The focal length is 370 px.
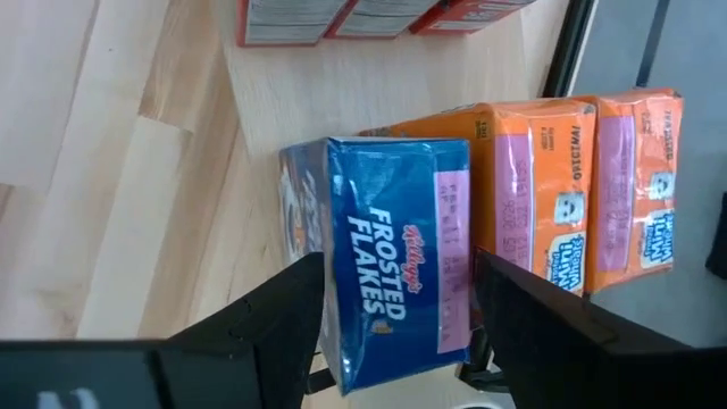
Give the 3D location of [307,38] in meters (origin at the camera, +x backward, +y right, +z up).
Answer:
(-0.182, -0.029, 0.084)

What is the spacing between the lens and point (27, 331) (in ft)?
0.931

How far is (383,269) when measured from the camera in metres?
0.097

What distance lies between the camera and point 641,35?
5.239ft

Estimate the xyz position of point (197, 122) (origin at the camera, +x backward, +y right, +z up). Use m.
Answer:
(-0.312, -0.144, 0.073)

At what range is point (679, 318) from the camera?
6.060 ft

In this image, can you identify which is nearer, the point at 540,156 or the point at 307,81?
the point at 540,156

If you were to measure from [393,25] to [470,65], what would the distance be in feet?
0.208

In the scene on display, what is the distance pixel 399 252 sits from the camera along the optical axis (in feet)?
0.321

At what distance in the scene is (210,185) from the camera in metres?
0.322

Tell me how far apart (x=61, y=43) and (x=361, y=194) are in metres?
0.313

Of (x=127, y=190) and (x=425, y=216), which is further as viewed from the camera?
(x=127, y=190)

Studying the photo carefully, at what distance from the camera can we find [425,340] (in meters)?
0.104

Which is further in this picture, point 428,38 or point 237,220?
point 237,220

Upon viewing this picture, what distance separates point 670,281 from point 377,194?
231.1cm

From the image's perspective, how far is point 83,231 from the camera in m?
0.291

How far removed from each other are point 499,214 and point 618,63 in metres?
1.905
